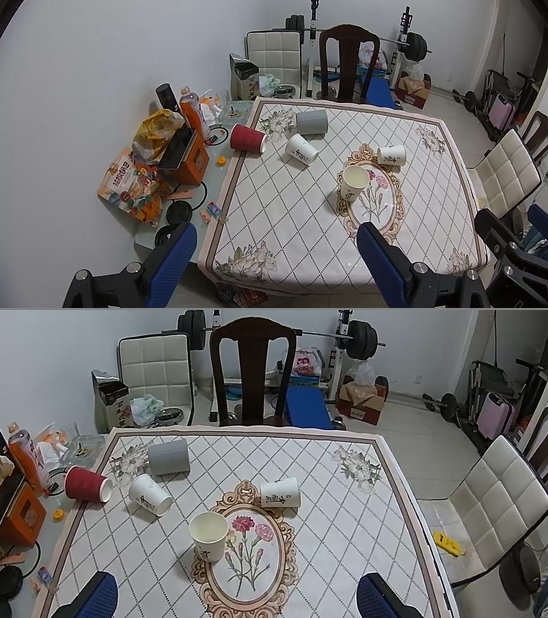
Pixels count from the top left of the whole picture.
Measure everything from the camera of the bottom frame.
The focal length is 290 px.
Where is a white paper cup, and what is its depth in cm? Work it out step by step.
Pixel: (208, 536)
Edge pixels: (203, 513), (220, 560)
Span in pixels = sqrt((220 - 203)^2 + (560 - 513)^2) = 50 px
Physical span: about 10.1 cm
Depth = focal length * physical span / span in pixels = 290 * 10.1 / 50 = 58.6 cm
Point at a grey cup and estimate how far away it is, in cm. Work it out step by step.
Pixel: (168, 456)
Edge pixels: (148, 460), (189, 455)
Span in pixels = sqrt((189 - 148)^2 + (460 - 455)^2) = 41 px
Physical span: about 10.4 cm
Depth = focal length * physical span / span in pixels = 290 * 10.4 / 41 = 73.6 cm
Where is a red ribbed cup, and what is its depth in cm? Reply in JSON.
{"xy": [86, 484], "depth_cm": 65.4}
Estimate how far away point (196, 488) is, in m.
0.735
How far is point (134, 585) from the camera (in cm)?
54.9
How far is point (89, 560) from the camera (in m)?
0.581
